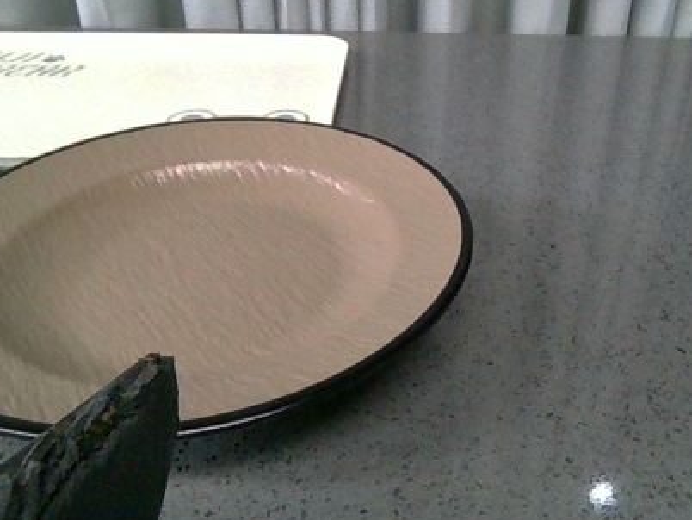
<question>The spot at 345,312 and the spot at 191,11: which is further from the camera?</question>
<answer>spot at 191,11</answer>
<question>How far into the scene is the spot at 488,393, counting from the camera? (Unit: cm) Number only.</question>
<answer>26.5</answer>
<question>Compare the spot at 193,420 with the spot at 195,183: which one is closer to the camera?</question>
<answer>spot at 193,420</answer>
<question>Kindly provide the distance between the spot at 191,11 and the spot at 352,253. (Unit: cm) Number only.</question>
<answer>50.9</answer>
